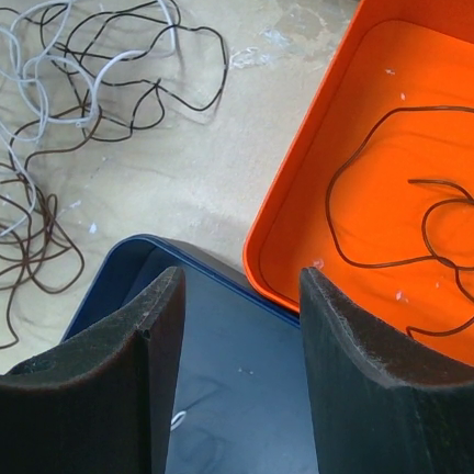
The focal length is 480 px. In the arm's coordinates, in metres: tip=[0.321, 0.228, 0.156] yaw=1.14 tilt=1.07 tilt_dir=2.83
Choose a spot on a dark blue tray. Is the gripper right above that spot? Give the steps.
Dark blue tray: at (241, 440)
Where the gripper would land: (292, 289)
Error right in the picture ≈ -0.032 m
Error up in the picture ≈ -0.090 m
Picture right, in the arm's axes = (cos(yaw), sin(yaw)) = (cos(1.14), sin(1.14)) = (0.418, 0.909)
Picture up, in the arm's axes = (-sin(yaw), cos(yaw)) = (-0.909, 0.418)
Move = error right * picture right + error up * picture up = -0.032 * (0.418, 0.909) + (-0.090) * (-0.909, 0.418) = (0.068, -0.067) m
New position = tip + move = (0.321, 0.228) + (0.068, -0.067) = (0.389, 0.161) m
Distance to move = sqrt(0.068^2 + (-0.067)^2) = 0.095 m
Lined up (within 0.02 m)? 0.095 >= 0.02, so no
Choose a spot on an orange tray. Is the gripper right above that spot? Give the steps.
Orange tray: at (451, 42)
Where the gripper would land: (292, 289)
Error right in the picture ≈ 0.099 m
Error up in the picture ≈ 0.147 m
Picture right, in the arm's axes = (cos(yaw), sin(yaw)) = (cos(1.14), sin(1.14)) = (0.418, 0.909)
Picture up, in the arm's axes = (-sin(yaw), cos(yaw)) = (-0.909, 0.418)
Move = error right * picture right + error up * picture up = 0.099 * (0.418, 0.909) + 0.147 * (-0.909, 0.418) = (-0.092, 0.151) m
New position = tip + move = (0.321, 0.228) + (-0.092, 0.151) = (0.229, 0.379) m
Distance to move = sqrt((-0.092)^2 + 0.151^2) = 0.177 m
Lined up (within 0.02 m)? 0.177 >= 0.02, so no
